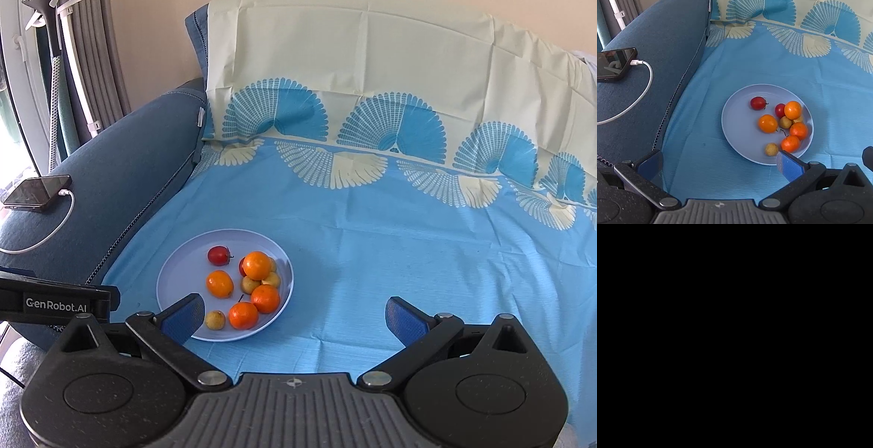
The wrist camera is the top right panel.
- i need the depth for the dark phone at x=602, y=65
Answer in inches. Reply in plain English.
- The dark phone at x=602, y=65 sits 9.0 inches from the camera.
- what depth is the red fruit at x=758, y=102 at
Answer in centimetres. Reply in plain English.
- The red fruit at x=758, y=102 has a depth from the camera of 36.9 centimetres.
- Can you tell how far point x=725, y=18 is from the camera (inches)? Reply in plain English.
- Point x=725, y=18 lies at roughly 21.6 inches from the camera.
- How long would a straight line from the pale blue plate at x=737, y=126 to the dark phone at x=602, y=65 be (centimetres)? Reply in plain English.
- Taking depth into account, the pale blue plate at x=737, y=126 and the dark phone at x=602, y=65 are 28.5 centimetres apart.
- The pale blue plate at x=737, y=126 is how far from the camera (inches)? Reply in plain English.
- Looking through the camera, the pale blue plate at x=737, y=126 is about 13.8 inches away.
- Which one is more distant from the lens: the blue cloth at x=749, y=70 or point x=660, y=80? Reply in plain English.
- Of the blue cloth at x=749, y=70 and point x=660, y=80, the more remote from the camera is the blue cloth at x=749, y=70.
